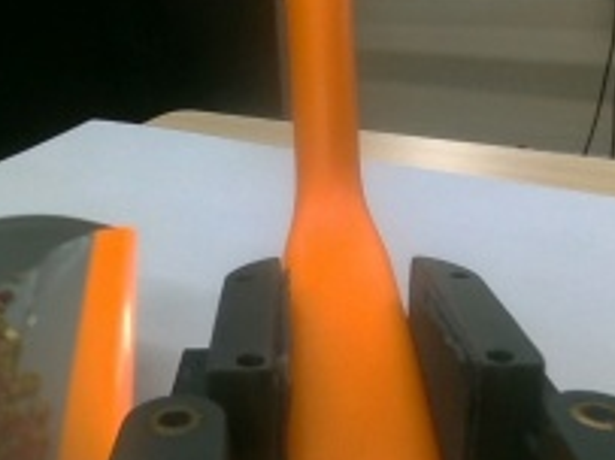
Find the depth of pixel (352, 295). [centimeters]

Estimated at 10.4 cm.

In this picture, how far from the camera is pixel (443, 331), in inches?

Maybe 3.4 in.

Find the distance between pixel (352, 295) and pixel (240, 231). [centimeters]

That's roughly 27.9 cm.

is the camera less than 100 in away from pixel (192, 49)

yes

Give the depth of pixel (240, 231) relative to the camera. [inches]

Roughly 14.9 in from the viewpoint.

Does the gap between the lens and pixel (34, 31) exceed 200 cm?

no

